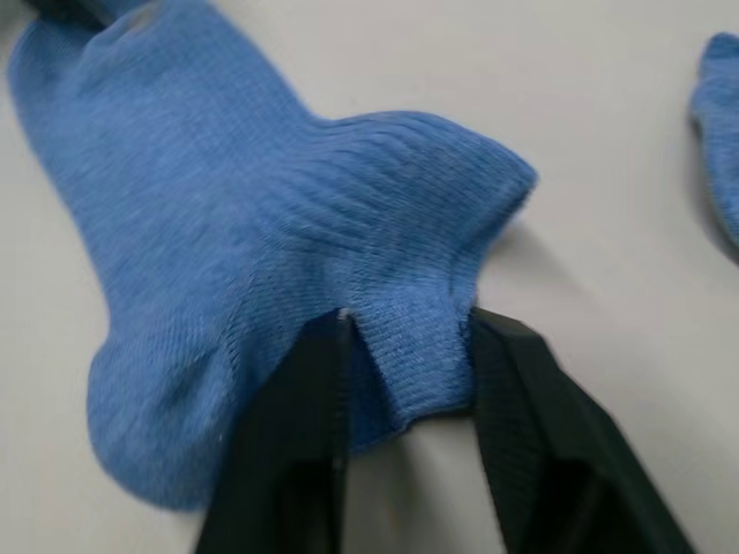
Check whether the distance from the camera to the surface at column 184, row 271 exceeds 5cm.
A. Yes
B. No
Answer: A.
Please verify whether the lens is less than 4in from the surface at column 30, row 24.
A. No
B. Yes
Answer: A.
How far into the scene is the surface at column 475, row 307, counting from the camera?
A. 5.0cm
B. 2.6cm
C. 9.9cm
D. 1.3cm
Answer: C.
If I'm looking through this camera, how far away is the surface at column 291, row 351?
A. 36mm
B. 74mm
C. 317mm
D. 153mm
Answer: B.
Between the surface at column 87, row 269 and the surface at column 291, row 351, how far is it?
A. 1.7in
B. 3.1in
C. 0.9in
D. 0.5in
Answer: B.
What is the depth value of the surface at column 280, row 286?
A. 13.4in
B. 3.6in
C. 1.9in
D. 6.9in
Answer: B.
